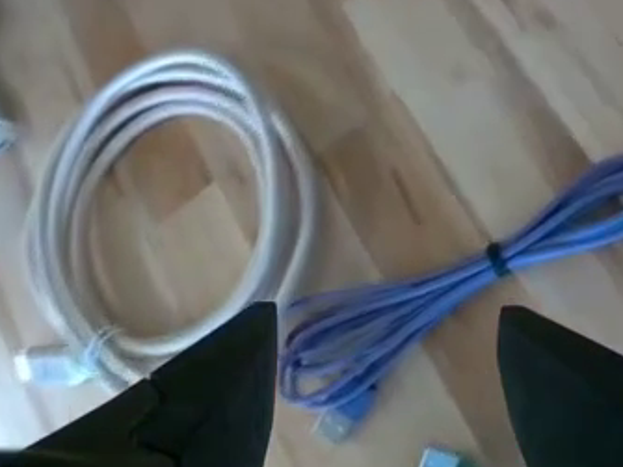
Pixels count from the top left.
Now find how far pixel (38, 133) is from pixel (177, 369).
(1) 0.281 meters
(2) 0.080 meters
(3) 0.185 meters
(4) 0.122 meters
(1) 0.281 meters
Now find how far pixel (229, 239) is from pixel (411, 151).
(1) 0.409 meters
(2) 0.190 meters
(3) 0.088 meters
(3) 0.088 meters
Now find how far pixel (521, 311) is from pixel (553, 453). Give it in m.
0.024 meters
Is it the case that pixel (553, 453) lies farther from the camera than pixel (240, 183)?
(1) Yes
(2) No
(2) No
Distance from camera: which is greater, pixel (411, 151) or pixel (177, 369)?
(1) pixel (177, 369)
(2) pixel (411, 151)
(2) pixel (411, 151)
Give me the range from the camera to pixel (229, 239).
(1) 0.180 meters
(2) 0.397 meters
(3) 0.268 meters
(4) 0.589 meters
(3) 0.268 meters
